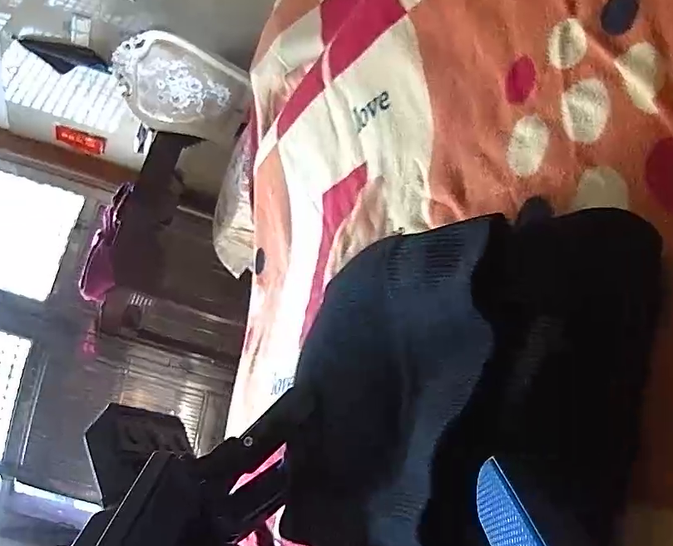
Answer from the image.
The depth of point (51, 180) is 97.3 inches.
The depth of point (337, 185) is 18.9 inches.
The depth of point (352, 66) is 17.7 inches.
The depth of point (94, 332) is 95.2 inches.
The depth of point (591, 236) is 6.1 inches.
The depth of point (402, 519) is 6.9 inches.
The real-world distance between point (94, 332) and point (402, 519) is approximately 101.8 inches.
